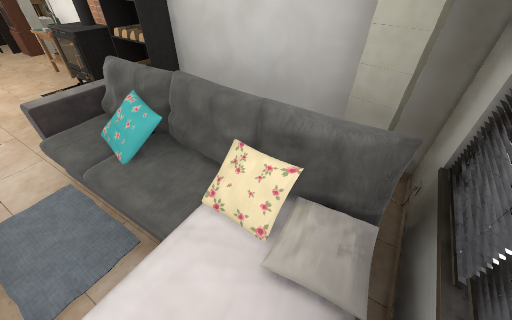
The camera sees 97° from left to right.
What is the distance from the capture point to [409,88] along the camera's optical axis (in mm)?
1359

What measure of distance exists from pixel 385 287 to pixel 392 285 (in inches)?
1.55

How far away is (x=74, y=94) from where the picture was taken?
1.722 metres

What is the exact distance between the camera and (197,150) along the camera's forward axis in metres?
1.508

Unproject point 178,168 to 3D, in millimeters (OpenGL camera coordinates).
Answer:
(-476, -52, -1400)

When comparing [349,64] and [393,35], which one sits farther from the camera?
[349,64]

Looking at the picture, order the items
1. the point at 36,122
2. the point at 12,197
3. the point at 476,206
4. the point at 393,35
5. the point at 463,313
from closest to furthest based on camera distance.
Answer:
the point at 463,313, the point at 476,206, the point at 393,35, the point at 36,122, the point at 12,197

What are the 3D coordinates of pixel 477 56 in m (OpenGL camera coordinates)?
(1.295, 0.605, -1.331)

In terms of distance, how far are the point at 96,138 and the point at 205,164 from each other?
34.05 inches

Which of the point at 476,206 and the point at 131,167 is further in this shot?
the point at 131,167

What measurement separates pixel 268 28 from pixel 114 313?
2.063 meters

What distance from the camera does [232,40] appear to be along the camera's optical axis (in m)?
2.141

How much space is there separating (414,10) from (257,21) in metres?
1.199

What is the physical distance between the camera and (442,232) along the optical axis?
37.65 inches

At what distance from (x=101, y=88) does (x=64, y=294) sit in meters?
1.467

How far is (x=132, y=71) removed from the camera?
1598mm

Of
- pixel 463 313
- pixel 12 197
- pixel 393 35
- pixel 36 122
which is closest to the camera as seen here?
pixel 463 313

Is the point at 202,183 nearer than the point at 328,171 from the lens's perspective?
No

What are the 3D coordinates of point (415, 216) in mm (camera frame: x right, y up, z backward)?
(983, -348, -1403)

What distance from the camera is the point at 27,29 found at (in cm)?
422.9

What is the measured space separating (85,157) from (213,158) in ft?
2.724

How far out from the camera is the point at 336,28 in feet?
5.370

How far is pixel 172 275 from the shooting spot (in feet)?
3.009
